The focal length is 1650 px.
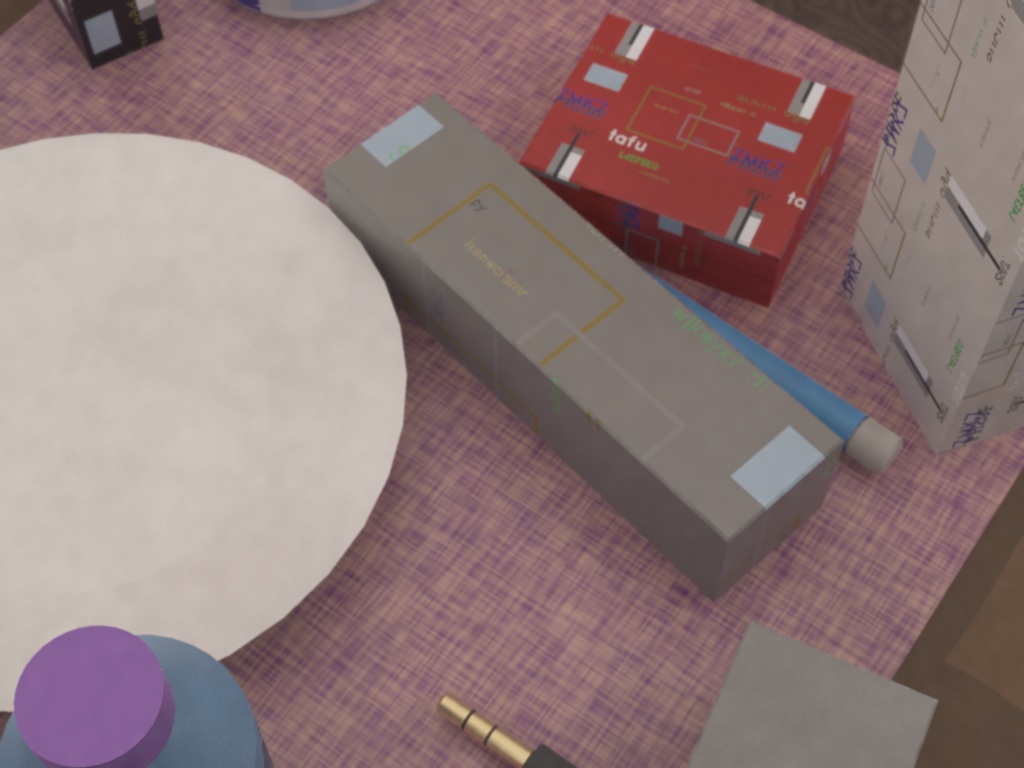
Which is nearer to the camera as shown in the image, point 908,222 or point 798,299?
point 908,222

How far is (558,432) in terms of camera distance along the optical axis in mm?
485

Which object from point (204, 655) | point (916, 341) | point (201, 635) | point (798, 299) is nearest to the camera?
point (204, 655)

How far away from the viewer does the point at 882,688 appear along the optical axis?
1.334 feet

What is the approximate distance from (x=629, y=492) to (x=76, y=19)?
0.829 feet

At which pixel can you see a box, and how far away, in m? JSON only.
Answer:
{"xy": [584, 346], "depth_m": 0.470}

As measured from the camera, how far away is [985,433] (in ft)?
1.623

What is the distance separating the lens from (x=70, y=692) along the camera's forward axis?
332 millimetres

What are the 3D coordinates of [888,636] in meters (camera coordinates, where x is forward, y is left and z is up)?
(0.467, -0.106, -0.071)

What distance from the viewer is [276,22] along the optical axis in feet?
1.939

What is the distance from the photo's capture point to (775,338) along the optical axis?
1.704 feet

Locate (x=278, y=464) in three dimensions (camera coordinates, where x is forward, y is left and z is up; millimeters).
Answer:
(490, 69, -24)

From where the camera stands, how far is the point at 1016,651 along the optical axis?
0.465m

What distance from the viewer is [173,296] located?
1.720ft

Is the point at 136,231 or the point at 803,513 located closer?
the point at 803,513

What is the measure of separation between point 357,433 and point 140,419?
0.070 m

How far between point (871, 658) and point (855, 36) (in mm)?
478

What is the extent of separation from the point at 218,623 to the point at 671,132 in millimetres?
210
